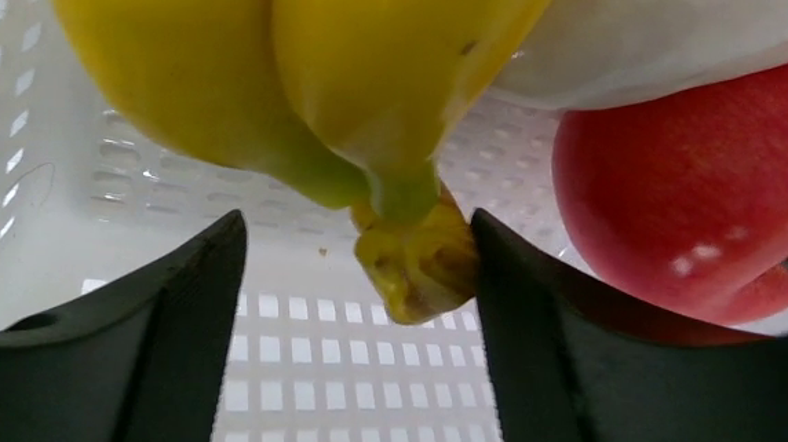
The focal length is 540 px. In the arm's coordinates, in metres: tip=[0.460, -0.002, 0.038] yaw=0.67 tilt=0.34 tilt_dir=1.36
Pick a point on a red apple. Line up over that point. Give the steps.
Red apple: at (677, 186)
Where the gripper would land: (349, 209)
Error right in the image ≈ 0.075 m
Error up in the image ≈ 0.017 m
Image right, in the arm's axes = (cos(yaw), sin(yaw)) = (cos(0.67), sin(0.67)) = (0.784, 0.621)
Image up, in the arm's axes = (-sin(yaw), cos(yaw)) = (-0.621, 0.784)
Move = error right * image right + error up * image up = 0.075 * (0.784, 0.621) + 0.017 * (-0.621, 0.784) = (0.048, 0.060) m
New position = tip + move = (0.460, -0.002) + (0.048, 0.060) = (0.508, 0.058) m
Length of the move = sqrt(0.048^2 + 0.060^2) = 0.077 m
Lined up already (within 0.02 m)? 0.077 >= 0.02, so no
